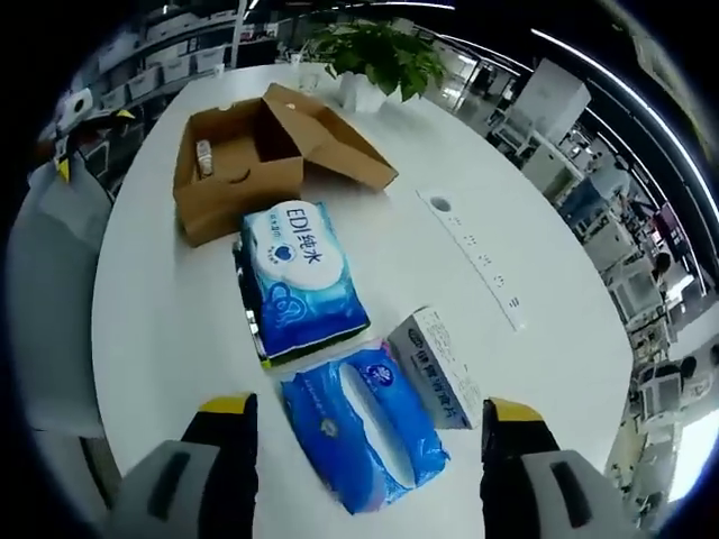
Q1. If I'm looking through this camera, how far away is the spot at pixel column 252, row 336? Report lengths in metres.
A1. Roughly 0.213 m.

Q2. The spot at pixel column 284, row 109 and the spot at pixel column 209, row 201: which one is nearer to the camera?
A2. That would be the spot at pixel column 209, row 201.

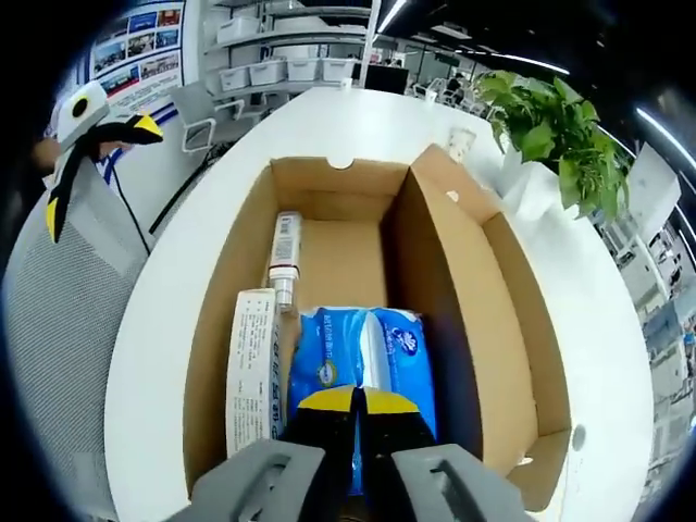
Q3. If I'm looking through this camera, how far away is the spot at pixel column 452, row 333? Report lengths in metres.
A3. Roughly 0.133 m.

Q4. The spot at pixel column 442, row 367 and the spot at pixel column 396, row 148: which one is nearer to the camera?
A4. That would be the spot at pixel column 442, row 367.

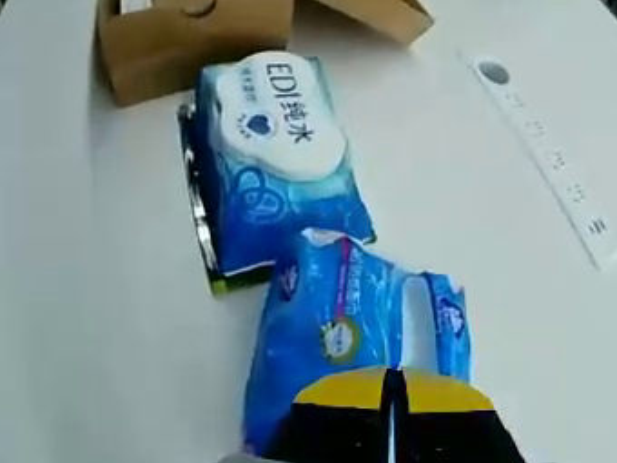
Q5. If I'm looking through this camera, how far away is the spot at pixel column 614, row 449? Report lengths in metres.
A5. Roughly 0.214 m.

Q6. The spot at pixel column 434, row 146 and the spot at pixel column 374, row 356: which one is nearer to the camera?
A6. That would be the spot at pixel column 374, row 356.

